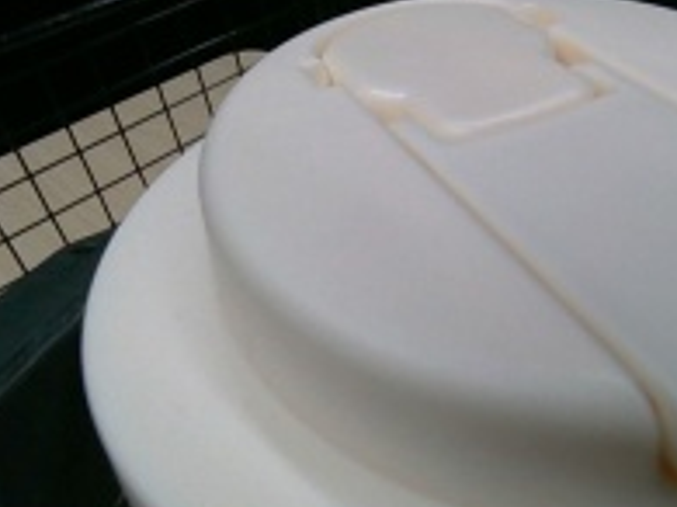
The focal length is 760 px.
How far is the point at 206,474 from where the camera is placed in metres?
0.059

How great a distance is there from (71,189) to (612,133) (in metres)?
0.415

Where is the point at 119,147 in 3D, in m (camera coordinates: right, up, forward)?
(-0.129, 0.064, 0.470)

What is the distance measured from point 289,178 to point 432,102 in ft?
0.055

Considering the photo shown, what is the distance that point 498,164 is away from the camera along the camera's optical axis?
66mm

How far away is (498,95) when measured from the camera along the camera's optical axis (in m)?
0.073

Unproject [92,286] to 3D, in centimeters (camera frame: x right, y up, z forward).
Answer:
(-2.4, -0.3, 7.7)

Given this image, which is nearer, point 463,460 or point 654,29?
point 463,460

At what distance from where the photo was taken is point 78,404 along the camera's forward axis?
0.257ft

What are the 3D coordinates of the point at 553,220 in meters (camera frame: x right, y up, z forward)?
(0.018, 0.003, 0.061)

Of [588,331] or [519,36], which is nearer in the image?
[588,331]

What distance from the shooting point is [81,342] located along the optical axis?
0.077 metres

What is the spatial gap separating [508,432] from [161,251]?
0.041 meters

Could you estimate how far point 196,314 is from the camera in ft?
0.228

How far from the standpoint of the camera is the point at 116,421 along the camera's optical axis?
0.212 feet

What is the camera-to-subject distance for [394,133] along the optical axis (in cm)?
7.1

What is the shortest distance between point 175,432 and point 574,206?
37mm

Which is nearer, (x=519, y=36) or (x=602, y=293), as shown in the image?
(x=602, y=293)

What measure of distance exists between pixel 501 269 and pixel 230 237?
0.022 meters

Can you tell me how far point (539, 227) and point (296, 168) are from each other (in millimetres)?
22

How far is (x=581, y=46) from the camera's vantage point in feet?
0.261
